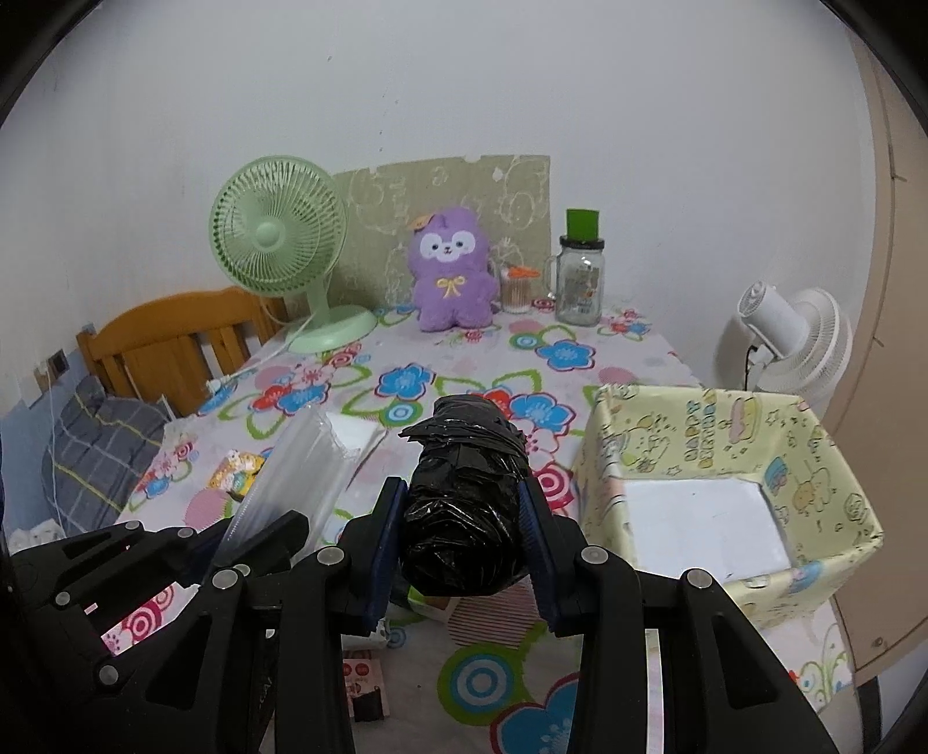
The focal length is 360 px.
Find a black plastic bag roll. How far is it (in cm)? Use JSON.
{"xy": [459, 535], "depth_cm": 9.7}
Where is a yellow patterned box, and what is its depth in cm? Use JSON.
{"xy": [642, 433], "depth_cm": 23.9}
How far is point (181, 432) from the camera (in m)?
0.393
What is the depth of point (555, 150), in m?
0.519
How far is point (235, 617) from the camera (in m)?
0.053
